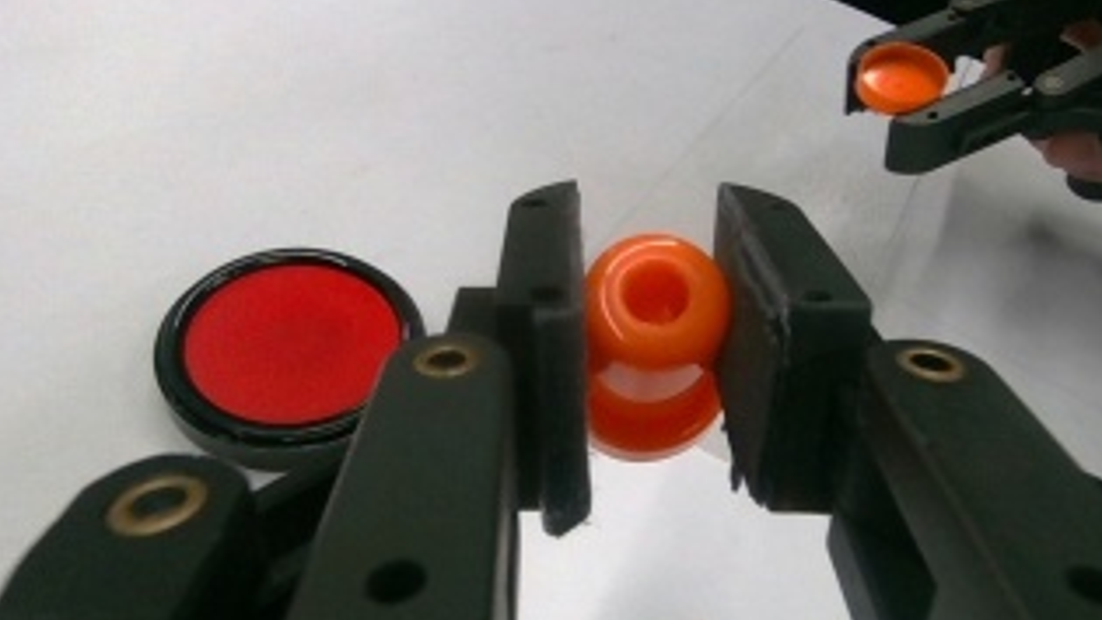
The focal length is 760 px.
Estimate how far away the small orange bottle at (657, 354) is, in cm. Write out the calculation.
Actual size ≈ 3.0 cm
Edges: (657, 236), (657, 457)
Size in the image = 457 − 236 = 221 px
Depth = focal length × actual size / size in the image = 760 × 3.0 / 221 = 10.3 cm
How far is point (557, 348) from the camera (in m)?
0.081
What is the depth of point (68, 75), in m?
0.271
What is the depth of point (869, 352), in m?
0.079
